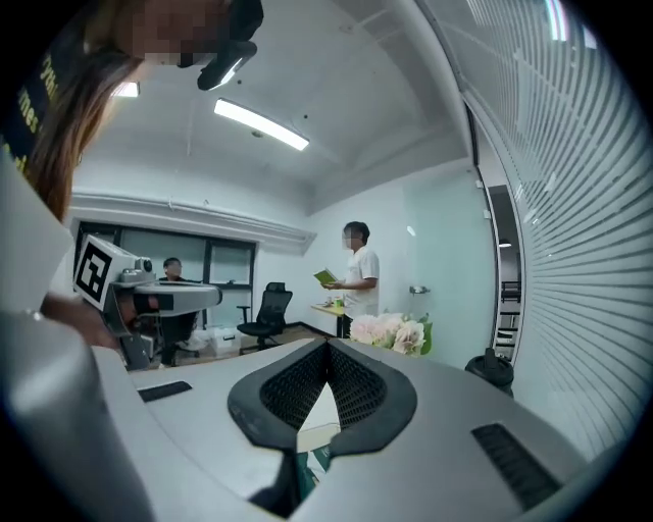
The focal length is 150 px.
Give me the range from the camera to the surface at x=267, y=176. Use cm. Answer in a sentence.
The estimated depth of the surface at x=267, y=176 from the camera is 289 cm.

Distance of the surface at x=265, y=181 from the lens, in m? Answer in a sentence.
In camera coordinates, the surface at x=265, y=181 has a depth of 2.87 m.

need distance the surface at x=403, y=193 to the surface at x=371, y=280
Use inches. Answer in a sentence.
Measured in 3D, the distance from the surface at x=403, y=193 to the surface at x=371, y=280 is 56 in.

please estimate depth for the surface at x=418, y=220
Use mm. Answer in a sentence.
The surface at x=418, y=220 sits 1683 mm from the camera.

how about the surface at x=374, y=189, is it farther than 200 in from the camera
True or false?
false

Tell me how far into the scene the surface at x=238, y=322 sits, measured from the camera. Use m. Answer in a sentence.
Along the camera's viewing axis, the surface at x=238, y=322 is 2.74 m out.

